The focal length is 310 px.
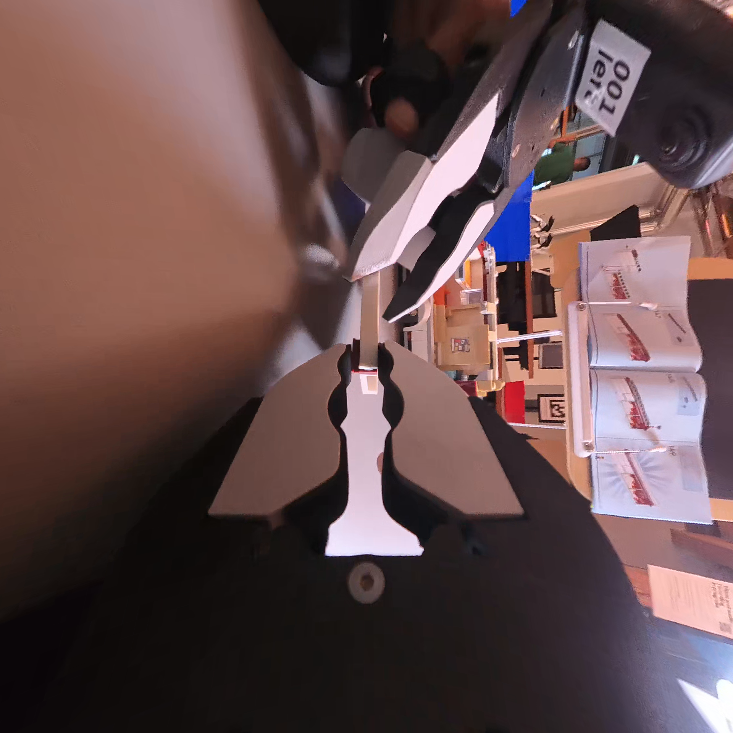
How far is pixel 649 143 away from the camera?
0.14 metres

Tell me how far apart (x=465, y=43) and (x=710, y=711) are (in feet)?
2.76

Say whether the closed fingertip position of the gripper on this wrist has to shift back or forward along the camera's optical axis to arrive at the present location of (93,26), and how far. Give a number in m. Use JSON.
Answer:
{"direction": "back", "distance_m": 0.069}

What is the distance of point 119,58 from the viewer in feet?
0.26

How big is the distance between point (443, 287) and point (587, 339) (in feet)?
0.93

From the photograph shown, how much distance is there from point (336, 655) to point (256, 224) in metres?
0.13

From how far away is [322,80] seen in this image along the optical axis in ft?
0.50

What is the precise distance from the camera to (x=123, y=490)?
0.08 metres

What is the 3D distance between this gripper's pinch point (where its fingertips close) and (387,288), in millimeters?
101

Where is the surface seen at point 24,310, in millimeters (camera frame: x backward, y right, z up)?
(-64, -71, 11)

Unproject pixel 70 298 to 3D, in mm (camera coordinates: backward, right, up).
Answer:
(-70, -67, 16)

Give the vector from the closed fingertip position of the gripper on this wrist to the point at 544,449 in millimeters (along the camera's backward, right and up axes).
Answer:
(-1443, 920, -435)

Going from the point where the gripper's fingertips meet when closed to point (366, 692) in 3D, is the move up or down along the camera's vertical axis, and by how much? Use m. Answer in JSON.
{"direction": "down", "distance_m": 0.050}

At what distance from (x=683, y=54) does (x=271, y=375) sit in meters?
0.20

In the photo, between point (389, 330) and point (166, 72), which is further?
point (389, 330)

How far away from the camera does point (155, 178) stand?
87 millimetres

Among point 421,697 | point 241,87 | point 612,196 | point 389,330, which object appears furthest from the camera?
point 612,196

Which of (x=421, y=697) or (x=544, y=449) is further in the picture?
(x=544, y=449)

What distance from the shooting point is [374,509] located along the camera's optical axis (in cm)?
20.2

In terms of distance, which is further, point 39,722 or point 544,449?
point 544,449

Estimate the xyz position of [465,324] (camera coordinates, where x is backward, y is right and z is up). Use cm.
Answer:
(-28.2, 9.1, 3.8)

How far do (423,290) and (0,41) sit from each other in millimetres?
162

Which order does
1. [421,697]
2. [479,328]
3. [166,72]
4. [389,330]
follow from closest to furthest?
1. [421,697]
2. [166,72]
3. [389,330]
4. [479,328]

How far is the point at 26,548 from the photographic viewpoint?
0.206 ft

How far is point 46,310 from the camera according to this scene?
0.07m

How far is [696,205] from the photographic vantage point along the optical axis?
4042 millimetres

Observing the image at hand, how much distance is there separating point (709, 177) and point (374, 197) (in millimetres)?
140
